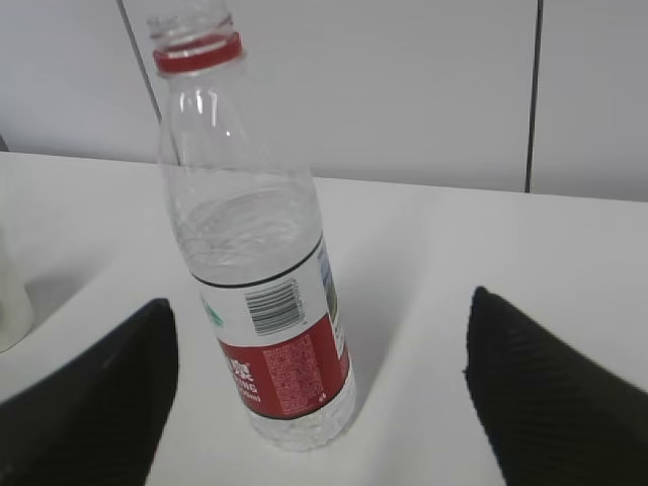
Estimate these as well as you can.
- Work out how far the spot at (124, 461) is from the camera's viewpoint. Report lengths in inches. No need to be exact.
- The spot at (124, 461) sits about 3 in away.
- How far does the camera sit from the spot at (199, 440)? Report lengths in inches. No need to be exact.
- Approximately 11 in.
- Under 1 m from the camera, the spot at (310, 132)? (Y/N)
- Y
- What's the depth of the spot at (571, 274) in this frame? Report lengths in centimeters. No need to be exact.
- Maybe 35 cm.
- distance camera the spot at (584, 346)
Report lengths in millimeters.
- Roughly 298 mm from the viewpoint.
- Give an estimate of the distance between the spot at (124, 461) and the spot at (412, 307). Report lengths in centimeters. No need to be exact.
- They're about 28 cm apart.
